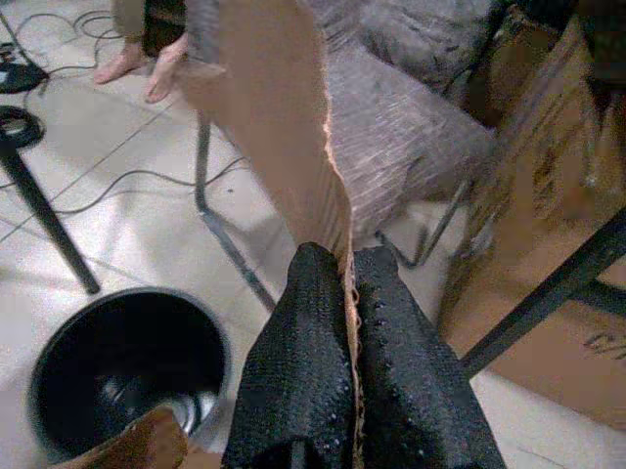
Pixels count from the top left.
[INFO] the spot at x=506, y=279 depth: 66.2 centimetres.
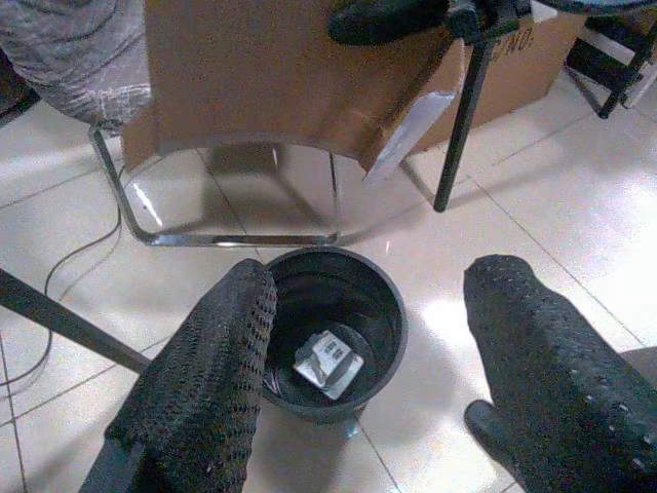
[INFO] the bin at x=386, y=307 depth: 66.5 centimetres.
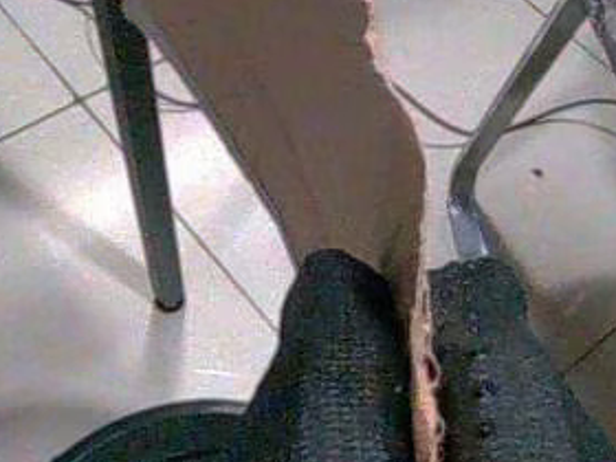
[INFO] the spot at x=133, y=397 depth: 80.9 centimetres.
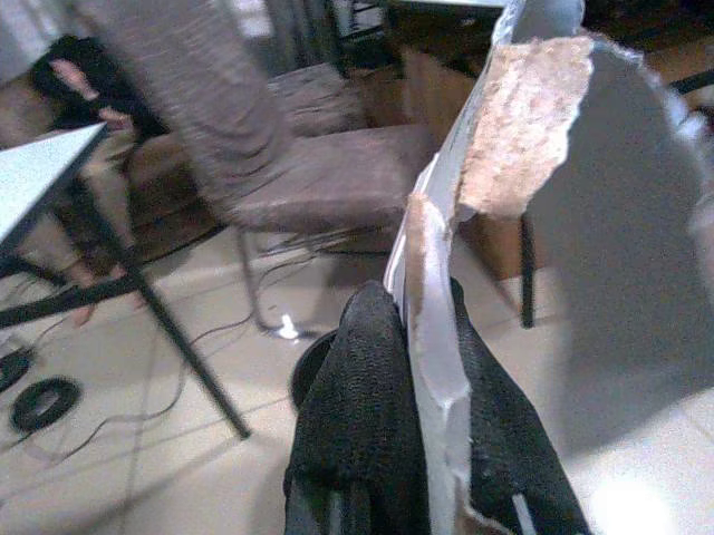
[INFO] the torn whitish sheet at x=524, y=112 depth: 7.6 centimetres.
